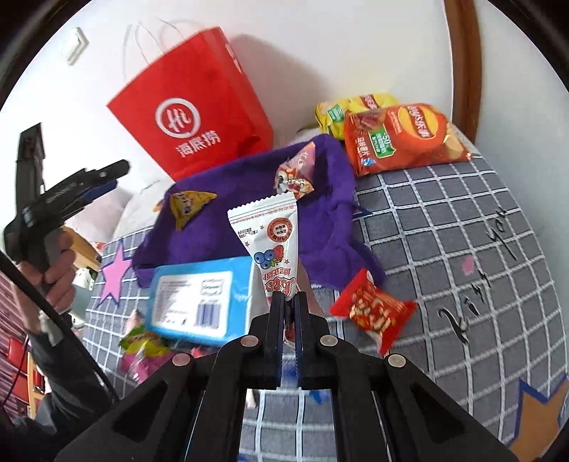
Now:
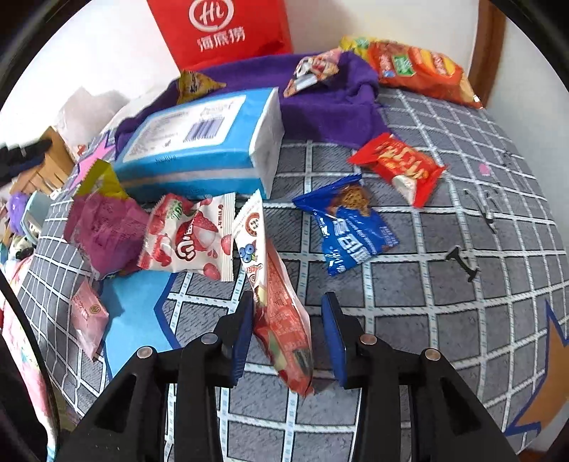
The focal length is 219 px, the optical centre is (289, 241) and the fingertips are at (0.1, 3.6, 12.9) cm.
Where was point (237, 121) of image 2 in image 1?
[231, 307]
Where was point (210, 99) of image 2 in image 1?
[204, 266]
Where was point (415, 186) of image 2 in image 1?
[381, 339]
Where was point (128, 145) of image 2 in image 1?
[151, 307]
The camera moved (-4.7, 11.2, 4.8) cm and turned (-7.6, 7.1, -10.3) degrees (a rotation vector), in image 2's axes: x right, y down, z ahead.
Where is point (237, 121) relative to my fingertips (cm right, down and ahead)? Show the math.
In image 1: (231, 307)
Lens distortion: too large to triangulate
Depth by eye ≈ 13.6 cm
Right of the camera ≈ -3.7 cm
Down from the camera ≈ -8.6 cm
Offset = (right, down, depth) − fingertips = (-3.7, -8.6, 13.6) − (0.1, 3.6, 12.9) = (-3.8, -12.2, 0.7) cm
Between the fingers? no
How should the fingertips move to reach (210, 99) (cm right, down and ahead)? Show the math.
In image 1: (204, 266)
Lens distortion: too large to triangulate
Depth by eye ≈ 16.1 cm
Right of the camera ≈ -7.3 cm
Down from the camera ≈ -13.1 cm
Offset = (right, down, depth) − fingertips = (-7.3, -13.1, 16.1) − (0.1, 3.6, 12.9) = (-7.4, -16.7, 3.2) cm
Between the fingers? no
